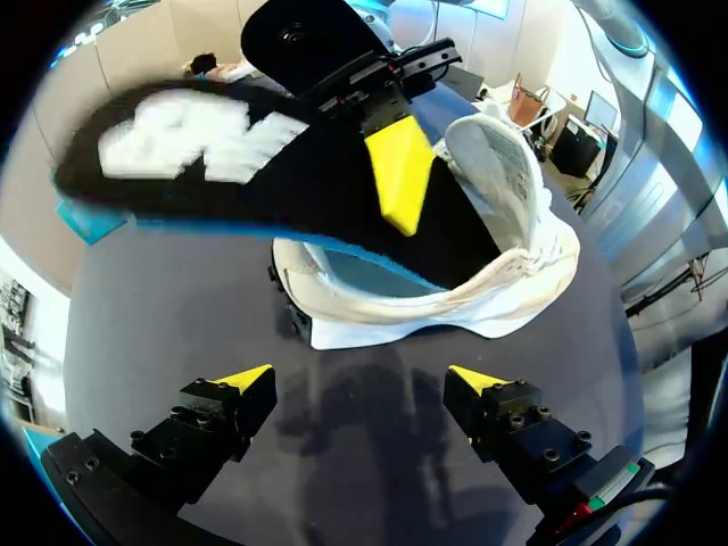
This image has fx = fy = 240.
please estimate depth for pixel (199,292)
21.2 cm

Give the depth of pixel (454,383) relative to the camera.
9.6 cm

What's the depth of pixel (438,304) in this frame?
11.6 cm

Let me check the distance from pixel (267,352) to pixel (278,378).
2.4 cm

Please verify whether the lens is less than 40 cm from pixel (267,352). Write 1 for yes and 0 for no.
1

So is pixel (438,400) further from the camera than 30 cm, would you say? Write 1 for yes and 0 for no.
0

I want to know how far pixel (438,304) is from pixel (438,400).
10.4 cm

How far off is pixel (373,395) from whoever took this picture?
17.3 cm

